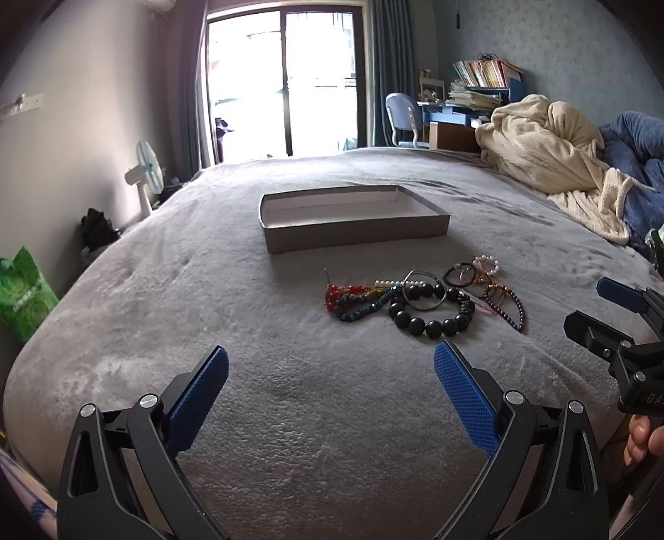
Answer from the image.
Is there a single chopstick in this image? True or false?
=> false
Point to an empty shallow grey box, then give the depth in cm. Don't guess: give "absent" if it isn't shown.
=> (353, 237), 35.6 cm
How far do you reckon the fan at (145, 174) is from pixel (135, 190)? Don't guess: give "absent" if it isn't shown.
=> ~28.5 cm
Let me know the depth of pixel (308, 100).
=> ~232.1 cm
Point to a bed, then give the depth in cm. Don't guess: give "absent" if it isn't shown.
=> (249, 332), 20.8 cm
